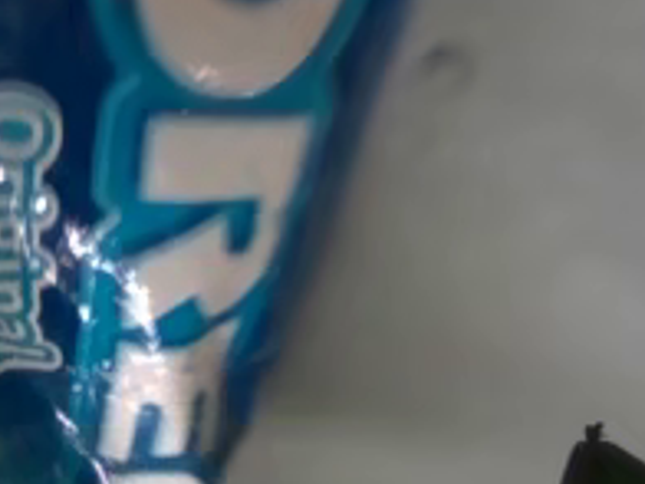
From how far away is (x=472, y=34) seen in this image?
0.133m

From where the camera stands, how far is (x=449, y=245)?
0.143 m

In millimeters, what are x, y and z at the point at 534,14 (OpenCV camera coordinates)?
(24, -27, 133)

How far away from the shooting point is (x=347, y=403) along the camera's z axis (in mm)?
150

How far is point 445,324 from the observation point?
0.147 m

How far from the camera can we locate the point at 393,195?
139 mm

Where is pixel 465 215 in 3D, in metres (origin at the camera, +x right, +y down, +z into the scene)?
(0.017, -0.004, 0.142)

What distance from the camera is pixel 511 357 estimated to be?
150mm

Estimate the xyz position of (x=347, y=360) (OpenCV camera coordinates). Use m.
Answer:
(0.002, 0.015, 0.147)

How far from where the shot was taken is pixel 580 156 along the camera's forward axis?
5.54 inches

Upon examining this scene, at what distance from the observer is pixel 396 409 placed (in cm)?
15.1

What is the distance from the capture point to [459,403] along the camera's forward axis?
5.97 inches
